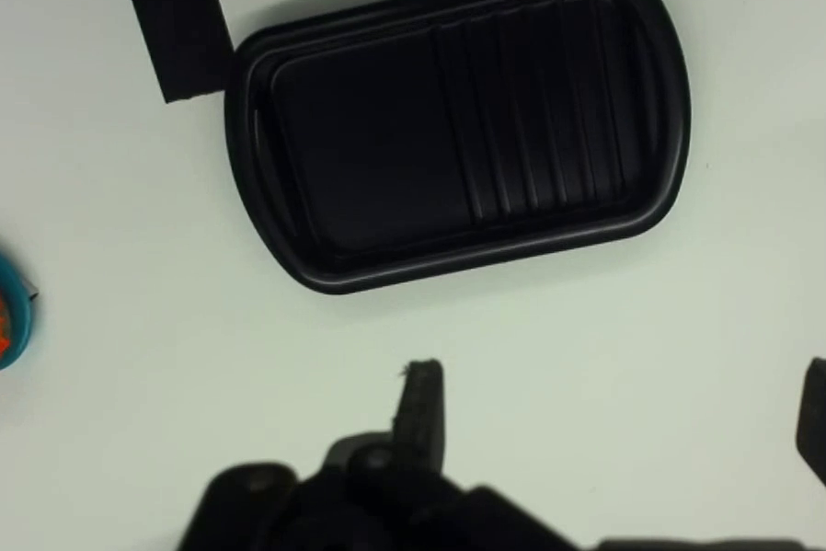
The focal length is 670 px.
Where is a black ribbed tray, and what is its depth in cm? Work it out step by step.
Pixel: (459, 129)
Edge pixels: (233, 171), (687, 81)
Size in the image = √((687 - 233)² + (171 - 81)²) = 463 px
Actual size ≈ 25.7 cm
Depth = focal length · actual size / size in the image = 670 · 25.7 / 463 = 37.2 cm
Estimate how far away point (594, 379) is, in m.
0.441
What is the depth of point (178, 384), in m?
0.455
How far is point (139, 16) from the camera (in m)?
0.391
